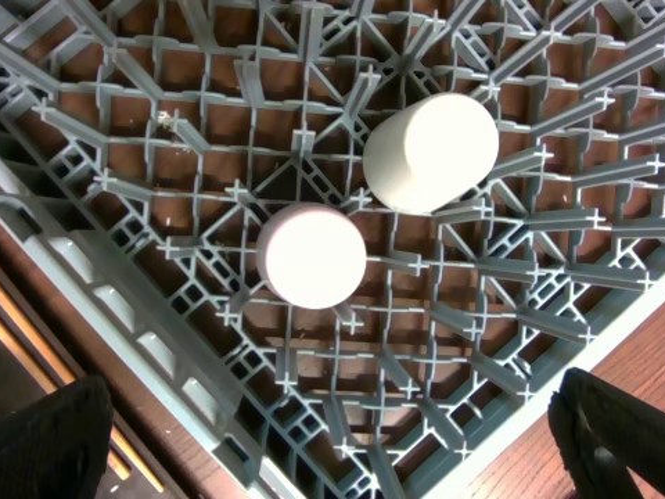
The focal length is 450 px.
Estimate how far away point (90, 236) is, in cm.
31.3
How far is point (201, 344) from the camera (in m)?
0.335
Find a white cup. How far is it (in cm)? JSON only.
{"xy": [431, 147], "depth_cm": 25.8}
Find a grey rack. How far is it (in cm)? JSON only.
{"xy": [572, 264], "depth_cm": 35.6}
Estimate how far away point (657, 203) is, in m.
0.366
